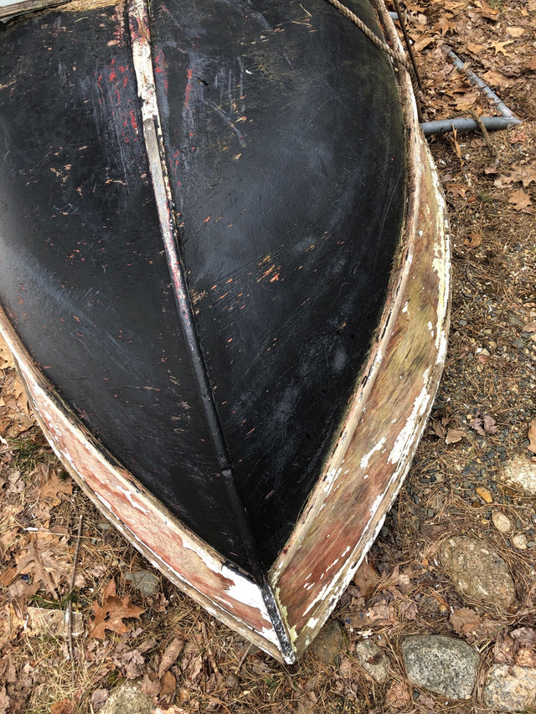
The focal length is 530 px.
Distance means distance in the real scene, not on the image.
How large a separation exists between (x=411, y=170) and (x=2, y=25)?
1.74 metres

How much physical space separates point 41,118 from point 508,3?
4.61 metres

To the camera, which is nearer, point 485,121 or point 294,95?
point 294,95

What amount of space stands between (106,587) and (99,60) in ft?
7.75

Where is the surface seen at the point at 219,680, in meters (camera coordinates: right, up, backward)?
(-0.22, -1.46, -2.41)

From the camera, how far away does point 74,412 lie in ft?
6.81

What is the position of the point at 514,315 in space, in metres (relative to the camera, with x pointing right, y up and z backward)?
(1.47, 0.25, -3.19)

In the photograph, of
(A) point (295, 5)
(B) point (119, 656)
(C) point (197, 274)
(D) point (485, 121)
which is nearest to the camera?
(C) point (197, 274)

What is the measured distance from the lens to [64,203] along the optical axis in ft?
6.06

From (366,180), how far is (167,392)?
43.3 inches

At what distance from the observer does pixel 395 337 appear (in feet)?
7.00

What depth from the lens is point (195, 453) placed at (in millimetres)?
1802

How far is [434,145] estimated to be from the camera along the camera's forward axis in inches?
157

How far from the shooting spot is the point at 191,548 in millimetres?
1964

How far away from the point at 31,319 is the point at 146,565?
1.41 metres

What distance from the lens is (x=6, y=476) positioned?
314 cm

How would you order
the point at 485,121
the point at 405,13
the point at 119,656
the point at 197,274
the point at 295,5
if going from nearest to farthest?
the point at 197,274, the point at 295,5, the point at 119,656, the point at 485,121, the point at 405,13

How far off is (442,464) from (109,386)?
1.78 meters

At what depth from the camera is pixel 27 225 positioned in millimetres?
1931

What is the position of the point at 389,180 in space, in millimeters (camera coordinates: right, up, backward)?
(488, 707, -2139)

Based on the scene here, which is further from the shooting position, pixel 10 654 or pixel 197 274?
pixel 10 654

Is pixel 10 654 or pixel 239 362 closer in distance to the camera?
pixel 239 362

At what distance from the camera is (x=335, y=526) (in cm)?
205
